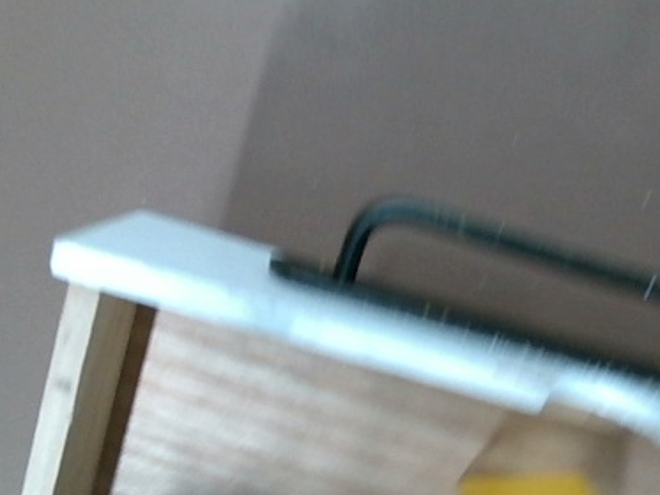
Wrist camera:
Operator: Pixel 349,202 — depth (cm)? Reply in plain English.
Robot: About 36.6 cm.
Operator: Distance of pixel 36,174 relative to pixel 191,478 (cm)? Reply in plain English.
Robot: ~19.1 cm
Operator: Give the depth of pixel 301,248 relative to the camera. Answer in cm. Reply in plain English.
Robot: The depth is 37.1 cm.
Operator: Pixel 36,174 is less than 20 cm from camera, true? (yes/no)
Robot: no
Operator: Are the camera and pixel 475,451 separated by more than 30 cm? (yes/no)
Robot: no
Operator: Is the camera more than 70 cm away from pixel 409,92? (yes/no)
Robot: no
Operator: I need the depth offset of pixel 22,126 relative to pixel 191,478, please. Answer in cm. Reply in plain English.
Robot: It's 10.6 cm farther away.
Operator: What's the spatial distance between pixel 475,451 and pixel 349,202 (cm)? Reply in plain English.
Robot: About 15.8 cm, straight-line.
